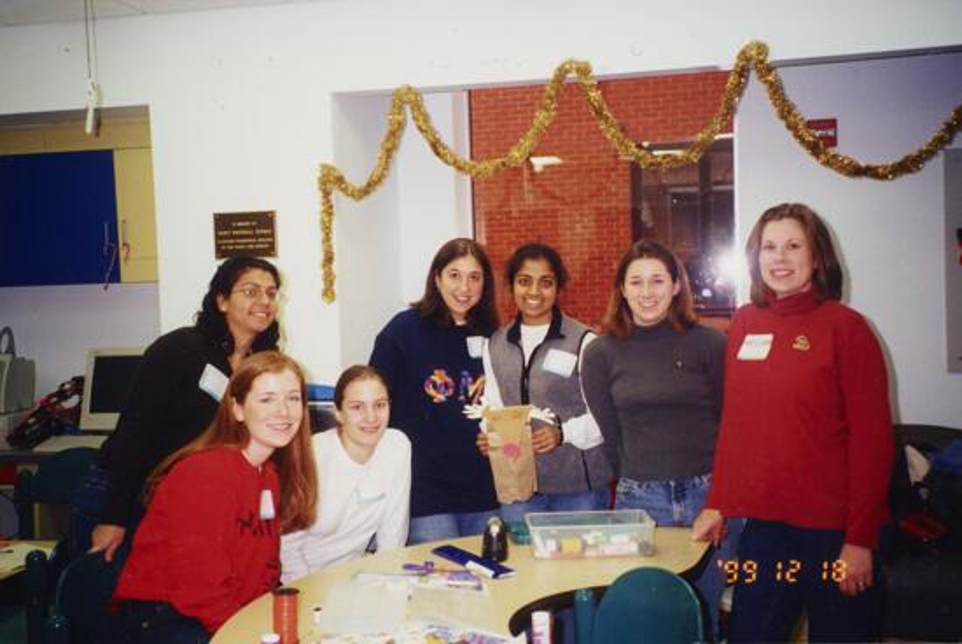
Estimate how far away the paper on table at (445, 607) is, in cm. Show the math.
Edge pixels: (409, 600), (490, 611)
Actual span across the view ≈ 22.5 cm
Span in pixels = √((490 − 409)² + (611 − 600)²) = 82 px
Focal length ≈ 780 px
Depth = focal length × actual span / span in pixels = 780 × 22.5 / 82 = 214.0 cm
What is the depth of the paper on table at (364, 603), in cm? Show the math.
Edge pixels: (322, 607), (407, 607)
Actual span across the view ≈ 22.7 cm
Span in pixels = 407 − 322 = 85 px
Depth = focal length × actual span / span in pixels = 780 × 22.7 / 85 = 208.3 cm
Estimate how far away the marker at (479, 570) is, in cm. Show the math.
Edge pixels: (465, 564), (493, 576)
Actual span across the view ≈ 9.3 cm
Span in pixels = √((493 − 465)² + (576 − 564)²) = 30 px
Depth = focal length × actual span / span in pixels = 780 × 9.3 / 30 = 241.8 cm
